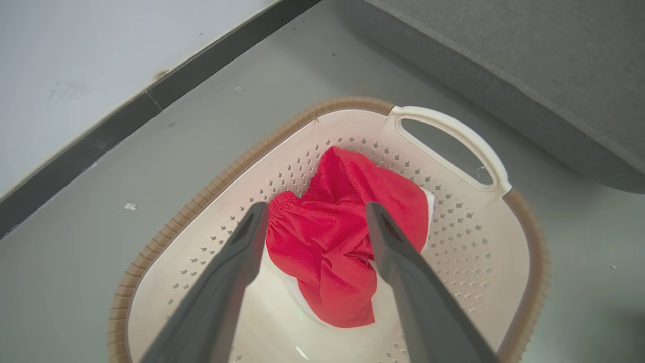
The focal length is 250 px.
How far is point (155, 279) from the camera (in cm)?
17.8
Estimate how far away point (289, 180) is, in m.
0.26
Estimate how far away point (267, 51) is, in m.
0.45
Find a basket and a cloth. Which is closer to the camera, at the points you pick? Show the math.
Basket: pixel (485, 253), depth: about 21.5 cm
Cloth: pixel (319, 246), depth: about 24.1 cm
Comparison: 21.5 < 24.1
Closer to the camera: basket
